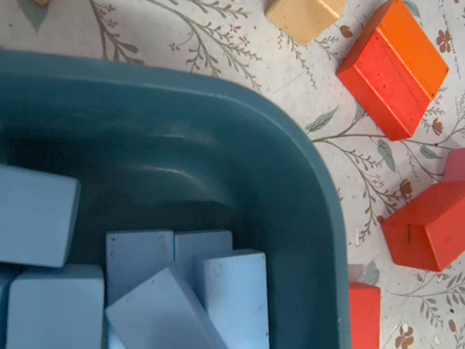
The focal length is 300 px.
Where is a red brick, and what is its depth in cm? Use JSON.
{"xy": [381, 83], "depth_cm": 17.0}
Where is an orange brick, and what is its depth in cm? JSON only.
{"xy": [413, 51], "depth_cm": 17.7}
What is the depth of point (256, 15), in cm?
16.0
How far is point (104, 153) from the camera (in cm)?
13.1
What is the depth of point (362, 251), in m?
0.181
